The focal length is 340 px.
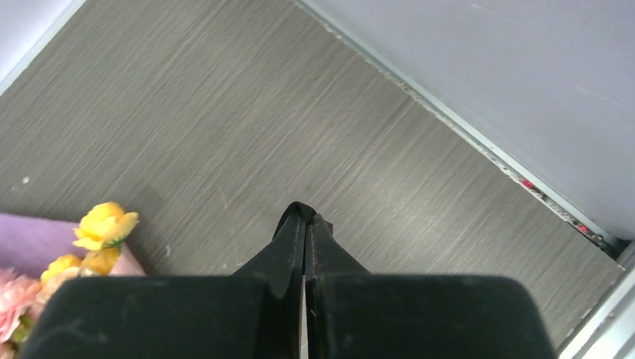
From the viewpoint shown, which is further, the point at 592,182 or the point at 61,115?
the point at 61,115

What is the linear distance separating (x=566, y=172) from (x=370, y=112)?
0.708 ft

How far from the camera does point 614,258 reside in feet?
1.30

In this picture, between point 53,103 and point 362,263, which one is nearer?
point 362,263

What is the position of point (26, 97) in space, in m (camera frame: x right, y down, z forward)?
(-0.379, -0.107, 0.431)

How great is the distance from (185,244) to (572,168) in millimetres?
430

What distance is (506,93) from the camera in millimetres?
320

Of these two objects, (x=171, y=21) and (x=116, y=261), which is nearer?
(x=116, y=261)

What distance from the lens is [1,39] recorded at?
1.361 feet

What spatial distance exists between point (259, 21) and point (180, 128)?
0.17 meters

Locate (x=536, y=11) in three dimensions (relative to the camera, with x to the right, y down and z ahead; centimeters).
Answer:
(14.7, -11.2, 22.8)

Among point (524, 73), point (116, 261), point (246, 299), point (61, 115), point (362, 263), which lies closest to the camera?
point (246, 299)

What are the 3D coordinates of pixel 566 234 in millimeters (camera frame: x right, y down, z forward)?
(276, 61, 378)

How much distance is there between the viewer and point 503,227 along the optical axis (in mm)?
383

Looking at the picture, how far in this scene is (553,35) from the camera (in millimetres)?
235

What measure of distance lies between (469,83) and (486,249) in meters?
0.18

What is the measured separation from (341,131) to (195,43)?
21.6 centimetres

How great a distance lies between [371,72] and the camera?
0.41 meters

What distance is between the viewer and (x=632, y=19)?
0.19 metres

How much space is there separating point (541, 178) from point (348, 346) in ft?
1.49

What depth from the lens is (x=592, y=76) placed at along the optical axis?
240mm

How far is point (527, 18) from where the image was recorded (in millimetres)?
238

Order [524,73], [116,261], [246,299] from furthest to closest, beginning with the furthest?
[116,261], [524,73], [246,299]
